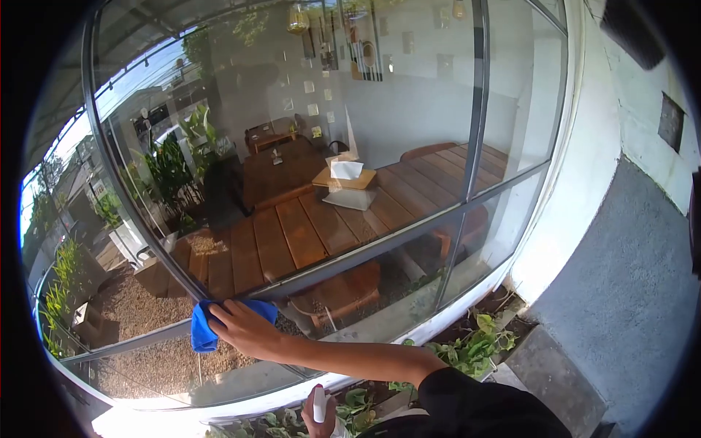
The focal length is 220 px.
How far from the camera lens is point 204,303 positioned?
0.279 meters

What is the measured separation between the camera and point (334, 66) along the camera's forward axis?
2347mm

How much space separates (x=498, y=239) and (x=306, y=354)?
1220mm

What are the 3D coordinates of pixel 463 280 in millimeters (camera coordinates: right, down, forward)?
(639, 374, 1310)

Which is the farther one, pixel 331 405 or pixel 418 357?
pixel 331 405

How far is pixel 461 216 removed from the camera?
539 mm

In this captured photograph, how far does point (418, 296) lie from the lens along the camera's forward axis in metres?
0.965

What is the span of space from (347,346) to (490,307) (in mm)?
1366

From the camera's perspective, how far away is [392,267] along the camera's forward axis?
1.854 m

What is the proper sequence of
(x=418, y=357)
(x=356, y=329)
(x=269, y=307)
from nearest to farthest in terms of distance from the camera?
(x=418, y=357) < (x=269, y=307) < (x=356, y=329)

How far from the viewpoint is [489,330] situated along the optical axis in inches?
39.77

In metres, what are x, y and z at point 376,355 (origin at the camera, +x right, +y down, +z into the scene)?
(0.019, 0.207, 0.303)

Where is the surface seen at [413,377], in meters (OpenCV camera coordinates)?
(0.078, 0.249, 0.289)

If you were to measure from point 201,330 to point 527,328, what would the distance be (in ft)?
6.085

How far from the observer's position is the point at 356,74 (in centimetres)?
199.2

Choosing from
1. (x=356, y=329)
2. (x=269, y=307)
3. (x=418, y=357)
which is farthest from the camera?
(x=356, y=329)

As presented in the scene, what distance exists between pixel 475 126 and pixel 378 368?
48.9cm

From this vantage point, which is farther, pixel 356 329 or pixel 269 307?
pixel 356 329

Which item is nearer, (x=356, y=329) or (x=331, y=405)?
(x=331, y=405)

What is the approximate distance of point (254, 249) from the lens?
667 mm

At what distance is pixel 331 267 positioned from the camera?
0.415 metres

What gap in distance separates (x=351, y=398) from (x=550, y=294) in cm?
131.0

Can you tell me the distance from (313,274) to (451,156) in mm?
924
